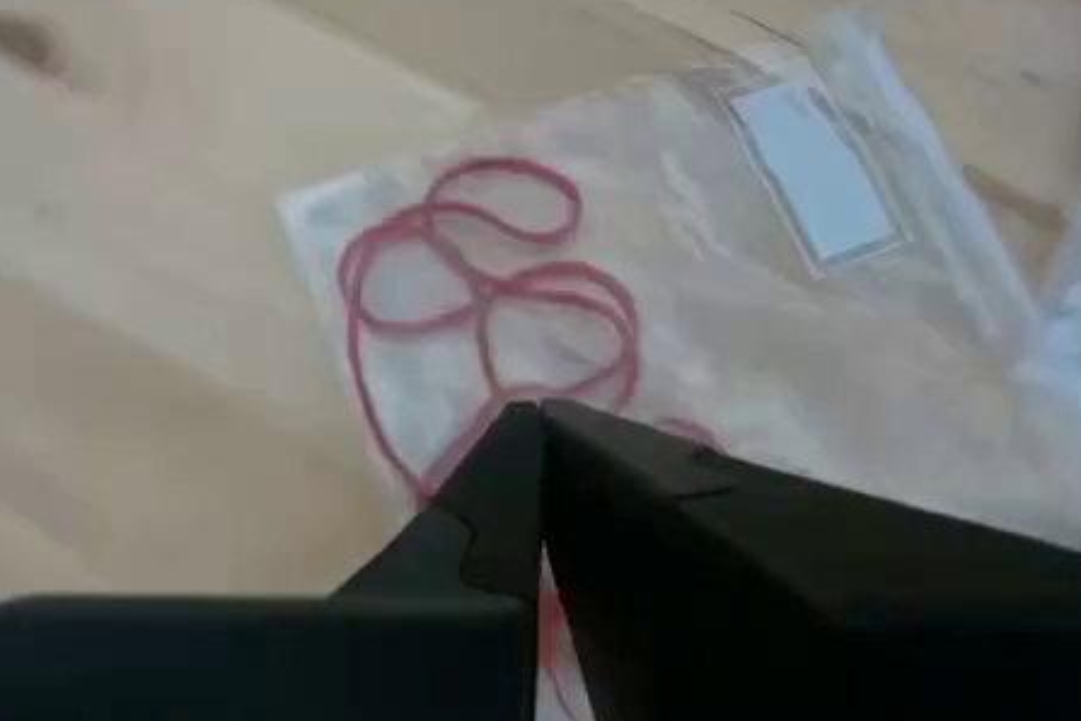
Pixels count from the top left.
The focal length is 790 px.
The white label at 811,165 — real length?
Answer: 4.8 centimetres
